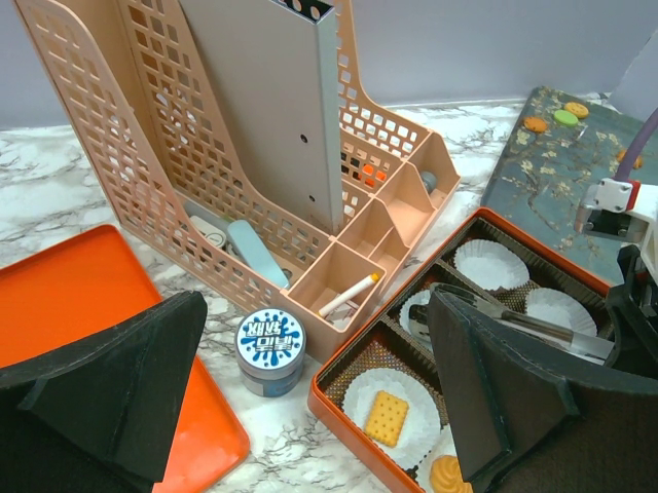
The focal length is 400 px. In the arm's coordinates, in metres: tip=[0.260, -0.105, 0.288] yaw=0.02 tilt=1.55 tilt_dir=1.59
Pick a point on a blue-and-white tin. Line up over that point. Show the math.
Blue-and-white tin: at (270, 350)
Spot straight below the gripper: (290, 461)
Gap right in the image: about -0.024 m
Gap up in the image: about 0.076 m
Image right, in the arm's axes = (cos(yaw), sin(yaw)) = (cos(0.02), sin(0.02)) = (1.000, 0.020)
Image up, in the arm's axes = (-sin(yaw), cos(yaw)) = (-0.020, 1.000)
Move = gap right * image right + gap up * image up = -0.024 * (1.000, 0.020) + 0.076 * (-0.020, 1.000) = (-0.026, 0.076) m
Target = tip + move = (0.260, -0.105) + (-0.026, 0.076) = (0.234, -0.029) m
Length of the move = sqrt((-0.026)^2 + 0.076^2) = 0.080 m
Lined up before the move (within 0.02 m)? 0.080 >= 0.02, so no
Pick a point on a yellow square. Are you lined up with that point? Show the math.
Yellow square: at (387, 417)
Spot straight below the gripper: (290, 461)
Gap right in the image: about 0.089 m
Gap up in the image: about 0.038 m
Image right, in the arm's axes = (cos(yaw), sin(yaw)) = (cos(0.02), sin(0.02)) = (1.000, 0.020)
Image up, in the arm's axes = (-sin(yaw), cos(yaw)) = (-0.020, 1.000)
Move = gap right * image right + gap up * image up = 0.089 * (1.000, 0.020) + 0.038 * (-0.020, 1.000) = (0.088, 0.040) m
Target = tip + move = (0.260, -0.105) + (0.088, 0.040) = (0.348, -0.065) m
Length of the move = sqrt(0.088^2 + 0.040^2) = 0.097 m
Lined up (within 0.02 m)? 0.097 >= 0.02, so no
